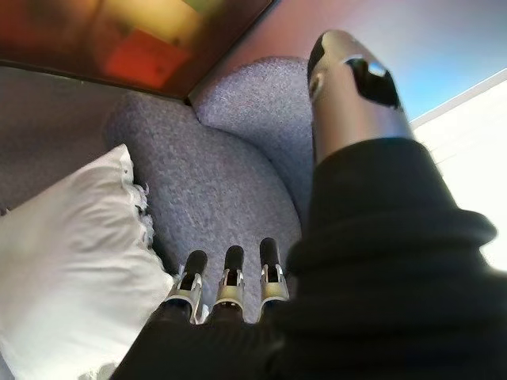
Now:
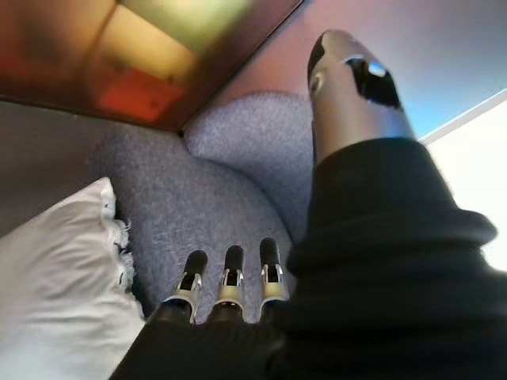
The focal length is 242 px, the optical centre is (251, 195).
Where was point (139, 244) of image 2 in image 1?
[157, 207]
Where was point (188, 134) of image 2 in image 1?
[198, 102]
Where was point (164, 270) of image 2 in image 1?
[181, 230]
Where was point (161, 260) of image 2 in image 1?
[178, 222]
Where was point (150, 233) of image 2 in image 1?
[167, 197]
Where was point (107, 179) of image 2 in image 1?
[124, 146]
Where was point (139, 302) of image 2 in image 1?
[159, 257]
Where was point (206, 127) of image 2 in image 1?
[216, 96]
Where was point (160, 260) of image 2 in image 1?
[177, 222]
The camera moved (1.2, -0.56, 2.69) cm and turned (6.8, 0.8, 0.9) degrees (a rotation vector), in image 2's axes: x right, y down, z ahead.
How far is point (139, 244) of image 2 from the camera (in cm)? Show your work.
Same point in image 1: (157, 207)
Lens distortion: small
Without the rotation = (157, 207) rotated by (-6.8, -0.8, -0.9) degrees = (152, 238)
Shift in x = 152 − 139 = 13 px
Pixels from centre = 152 − 251 = -99 px
Depth = (focal length × move right − pixels from centre × move ahead) / shift = (242 × 1.2 − (-99) × 2.69) / 13 = (290.4 − (-266.31)) / 13 = 556.71 / 13 = 42.8 cm
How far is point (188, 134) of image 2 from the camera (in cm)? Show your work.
Same point in image 1: (198, 102)
Lens distortion: small
Without the rotation = (198, 102) rotated by (-6.8, -0.8, -0.9) degrees = (195, 134)
Shift in x = 195 − 188 = 7 px, too small to triangulate
Depth ≈ 62.7 cm
